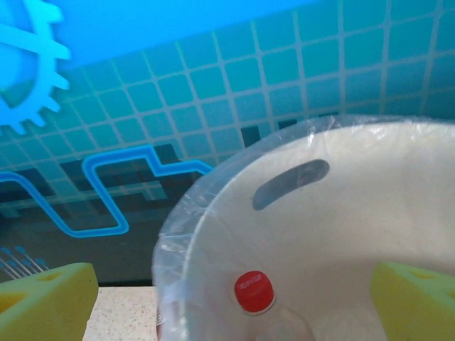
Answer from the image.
need to line the fingers up with the red-capped bottle @ (x=254, y=293), which way, left or right? Answer in JSON. Answer: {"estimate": "right"}
What's the remaining forward stroke to the red-capped bottle @ (x=254, y=293), in cm? Round it. Answer in JSON. Answer: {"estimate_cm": 8}
Up or down in my own frame, to aim at the red-capped bottle @ (x=254, y=293)? Answer in JSON. Answer: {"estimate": "down"}
